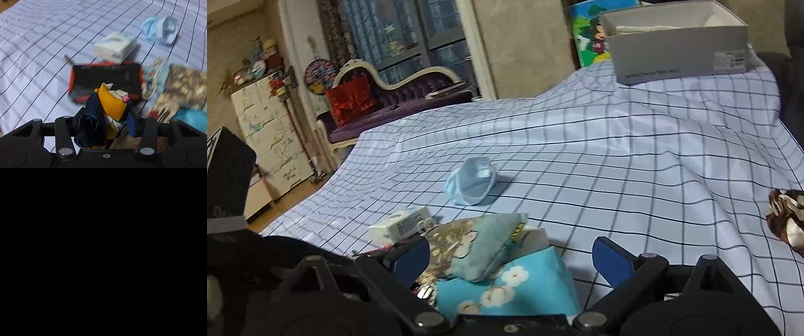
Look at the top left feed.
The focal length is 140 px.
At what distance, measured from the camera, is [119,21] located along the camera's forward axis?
32.8 cm

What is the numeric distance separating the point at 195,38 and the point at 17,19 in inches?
24.47

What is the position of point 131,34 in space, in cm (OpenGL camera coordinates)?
(6.4, 11.1, -29.6)

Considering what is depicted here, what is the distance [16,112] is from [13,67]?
0.362ft

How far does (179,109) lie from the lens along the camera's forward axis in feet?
0.54

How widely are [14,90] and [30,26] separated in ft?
0.77

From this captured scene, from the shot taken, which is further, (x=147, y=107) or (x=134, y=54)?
(x=134, y=54)

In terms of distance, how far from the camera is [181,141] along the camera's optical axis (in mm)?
63

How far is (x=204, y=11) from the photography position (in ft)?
1.01

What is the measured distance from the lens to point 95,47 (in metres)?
0.23

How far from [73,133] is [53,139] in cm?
11.9

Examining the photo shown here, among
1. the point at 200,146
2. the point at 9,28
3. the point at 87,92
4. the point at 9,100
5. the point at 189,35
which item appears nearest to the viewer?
the point at 200,146

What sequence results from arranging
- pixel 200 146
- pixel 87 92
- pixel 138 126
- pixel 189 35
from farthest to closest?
pixel 189 35
pixel 87 92
pixel 138 126
pixel 200 146

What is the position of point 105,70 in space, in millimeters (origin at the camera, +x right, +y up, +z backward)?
(3, 21, -217)

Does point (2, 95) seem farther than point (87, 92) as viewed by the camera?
Yes

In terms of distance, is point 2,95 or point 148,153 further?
point 2,95

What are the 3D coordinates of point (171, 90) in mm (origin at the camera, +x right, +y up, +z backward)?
(89, -9, -166)

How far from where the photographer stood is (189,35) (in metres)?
0.30

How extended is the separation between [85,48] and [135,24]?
0.477ft

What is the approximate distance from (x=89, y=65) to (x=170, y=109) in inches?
5.54

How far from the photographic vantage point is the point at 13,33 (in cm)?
34.9

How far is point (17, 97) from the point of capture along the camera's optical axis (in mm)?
233

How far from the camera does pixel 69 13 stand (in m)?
0.37
